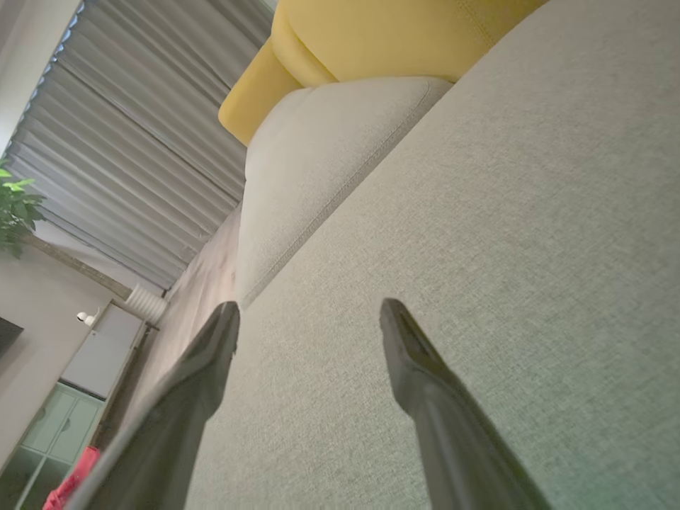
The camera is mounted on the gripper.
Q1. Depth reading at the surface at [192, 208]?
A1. 3.725 meters

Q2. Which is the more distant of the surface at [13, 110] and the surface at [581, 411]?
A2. the surface at [13, 110]

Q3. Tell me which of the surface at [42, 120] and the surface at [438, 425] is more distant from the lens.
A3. the surface at [42, 120]

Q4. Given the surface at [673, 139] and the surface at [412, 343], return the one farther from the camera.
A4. the surface at [673, 139]

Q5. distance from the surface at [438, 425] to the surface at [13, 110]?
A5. 4.485 meters

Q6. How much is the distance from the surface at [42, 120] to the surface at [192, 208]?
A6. 1.588 meters

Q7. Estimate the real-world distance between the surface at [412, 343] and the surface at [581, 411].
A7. 0.094 meters

